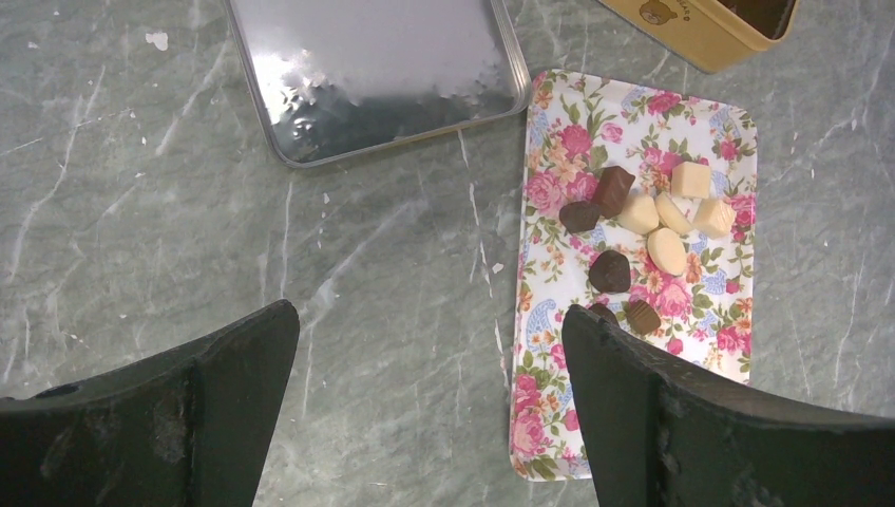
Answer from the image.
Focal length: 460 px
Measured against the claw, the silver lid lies left.
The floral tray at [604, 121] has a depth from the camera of 36 centimeters.
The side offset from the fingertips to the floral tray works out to 13 centimeters to the right.
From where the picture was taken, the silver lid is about 31 centimeters away.
